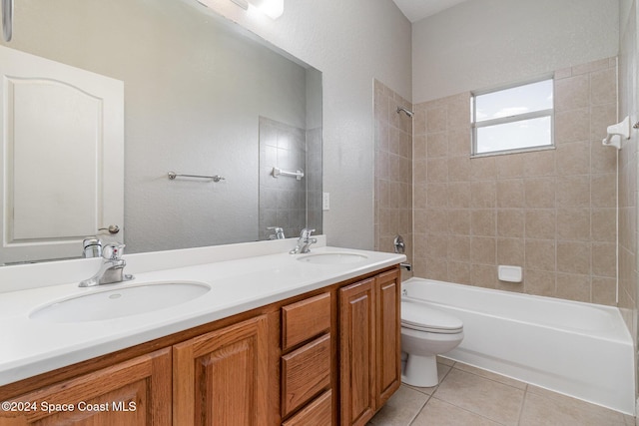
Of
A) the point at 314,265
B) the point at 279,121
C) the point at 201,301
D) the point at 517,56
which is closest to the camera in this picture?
the point at 201,301

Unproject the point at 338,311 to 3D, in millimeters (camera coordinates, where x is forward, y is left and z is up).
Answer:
(1065, -74, -374)

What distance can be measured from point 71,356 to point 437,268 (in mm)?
2741

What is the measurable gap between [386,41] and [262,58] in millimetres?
1465

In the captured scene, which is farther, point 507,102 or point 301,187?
point 507,102

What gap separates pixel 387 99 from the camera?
243cm

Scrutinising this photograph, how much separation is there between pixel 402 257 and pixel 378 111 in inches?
53.6

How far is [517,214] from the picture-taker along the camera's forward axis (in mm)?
2314

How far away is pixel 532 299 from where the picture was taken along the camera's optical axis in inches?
86.9

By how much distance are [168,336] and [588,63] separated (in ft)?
9.87

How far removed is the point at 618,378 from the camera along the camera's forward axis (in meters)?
1.50

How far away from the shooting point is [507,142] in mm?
2449

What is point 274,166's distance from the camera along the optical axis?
1.59m

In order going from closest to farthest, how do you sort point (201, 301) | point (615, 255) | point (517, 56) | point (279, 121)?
point (201, 301) < point (279, 121) < point (615, 255) < point (517, 56)

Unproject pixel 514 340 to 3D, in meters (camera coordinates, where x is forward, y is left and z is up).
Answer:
(1.80, -1.25, -0.82)

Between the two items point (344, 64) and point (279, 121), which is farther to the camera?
point (344, 64)

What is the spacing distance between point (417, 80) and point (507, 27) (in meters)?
0.79

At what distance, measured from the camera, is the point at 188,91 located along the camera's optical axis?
3.97ft

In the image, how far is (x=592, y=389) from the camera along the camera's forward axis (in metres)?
1.56

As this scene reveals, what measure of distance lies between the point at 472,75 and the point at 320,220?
2.01 meters

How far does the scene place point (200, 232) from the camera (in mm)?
1229

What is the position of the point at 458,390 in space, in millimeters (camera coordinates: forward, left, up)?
(1698, -839, -1071)

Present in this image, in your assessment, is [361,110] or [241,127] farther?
[361,110]
